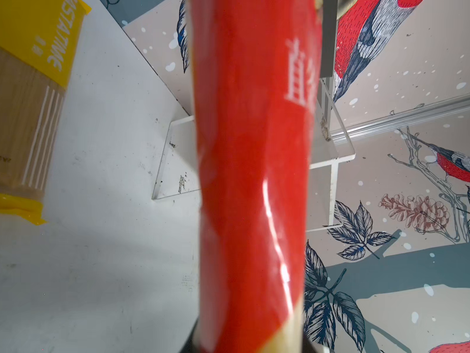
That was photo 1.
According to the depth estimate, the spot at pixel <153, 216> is 37.9 cm from the camera.
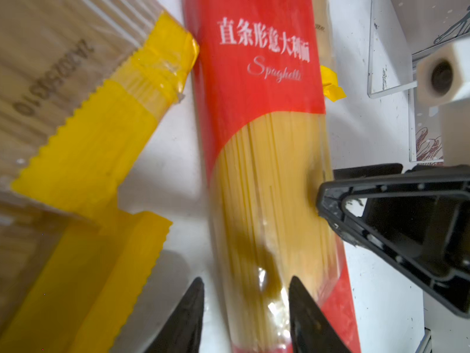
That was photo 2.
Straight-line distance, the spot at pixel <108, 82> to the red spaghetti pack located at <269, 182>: 7.6 cm.
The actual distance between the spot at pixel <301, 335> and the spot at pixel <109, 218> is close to 7.9 cm.
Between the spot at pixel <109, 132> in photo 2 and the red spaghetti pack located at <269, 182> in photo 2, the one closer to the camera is the spot at pixel <109, 132> in photo 2.
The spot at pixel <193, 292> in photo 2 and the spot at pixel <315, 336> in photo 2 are 4.8 cm apart.
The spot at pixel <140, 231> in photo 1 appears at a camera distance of 34.2 cm.
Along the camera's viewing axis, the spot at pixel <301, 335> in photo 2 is 7.6 cm out.
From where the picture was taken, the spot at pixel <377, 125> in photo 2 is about 31.5 cm away.
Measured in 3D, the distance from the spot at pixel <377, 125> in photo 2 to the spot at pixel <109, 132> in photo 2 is 38.0 cm.
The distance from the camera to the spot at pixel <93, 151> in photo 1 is 29.3 cm.
